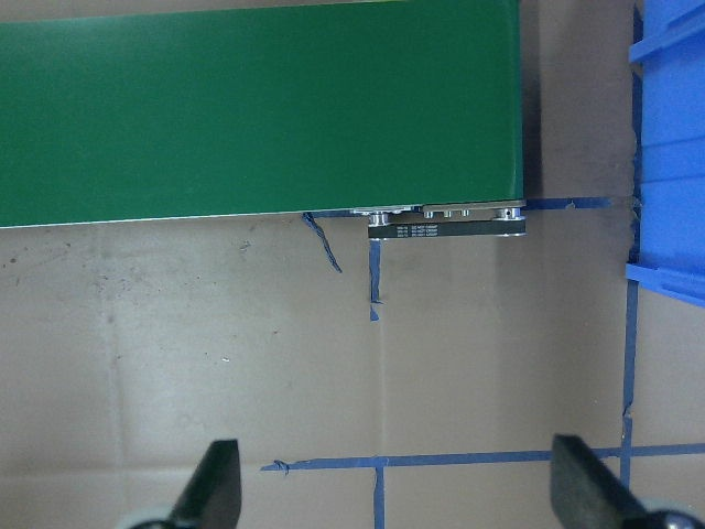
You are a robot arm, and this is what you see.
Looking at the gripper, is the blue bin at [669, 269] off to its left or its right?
right
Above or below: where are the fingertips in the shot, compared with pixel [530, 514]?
above
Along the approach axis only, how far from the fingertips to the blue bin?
9.7 in
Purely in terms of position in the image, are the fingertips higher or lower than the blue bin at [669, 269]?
lower
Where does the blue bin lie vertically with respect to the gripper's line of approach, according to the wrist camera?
up: 1.2 in
